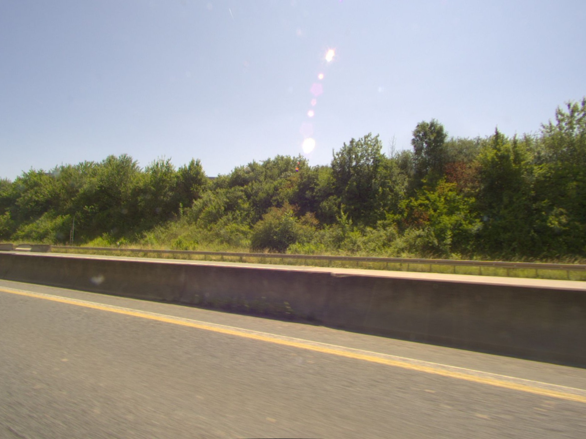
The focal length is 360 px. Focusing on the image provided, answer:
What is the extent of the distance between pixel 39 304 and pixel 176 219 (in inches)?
1498

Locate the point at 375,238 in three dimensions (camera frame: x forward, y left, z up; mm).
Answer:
(28643, -6507, -1453)

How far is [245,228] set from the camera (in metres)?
36.4

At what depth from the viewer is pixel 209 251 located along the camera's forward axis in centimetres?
3094

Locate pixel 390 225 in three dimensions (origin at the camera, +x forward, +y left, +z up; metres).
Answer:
(29.99, -7.97, -0.49)

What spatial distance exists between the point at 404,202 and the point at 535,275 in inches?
458

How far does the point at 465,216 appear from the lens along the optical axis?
26533 millimetres

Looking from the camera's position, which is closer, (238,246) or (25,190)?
(238,246)

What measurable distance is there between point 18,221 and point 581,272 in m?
75.8

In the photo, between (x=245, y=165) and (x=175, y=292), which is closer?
(x=175, y=292)

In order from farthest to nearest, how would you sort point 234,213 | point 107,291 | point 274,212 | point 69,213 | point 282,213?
point 69,213
point 234,213
point 274,212
point 282,213
point 107,291

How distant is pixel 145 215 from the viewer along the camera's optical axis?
48.7m

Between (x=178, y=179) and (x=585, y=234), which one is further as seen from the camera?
(x=178, y=179)

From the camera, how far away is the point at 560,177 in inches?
989

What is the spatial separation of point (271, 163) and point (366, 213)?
1767 cm

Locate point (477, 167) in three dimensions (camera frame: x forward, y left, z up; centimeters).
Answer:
(2830, -1409, 388)

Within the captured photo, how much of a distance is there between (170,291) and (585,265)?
2153cm

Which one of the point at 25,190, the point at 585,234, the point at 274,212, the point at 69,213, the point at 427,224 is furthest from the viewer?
the point at 25,190

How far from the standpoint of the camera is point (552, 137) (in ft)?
86.1

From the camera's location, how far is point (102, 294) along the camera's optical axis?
8384mm

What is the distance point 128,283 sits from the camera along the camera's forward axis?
846 centimetres

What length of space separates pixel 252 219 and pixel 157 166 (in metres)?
18.3

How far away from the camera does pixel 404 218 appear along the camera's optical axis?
29.6 metres
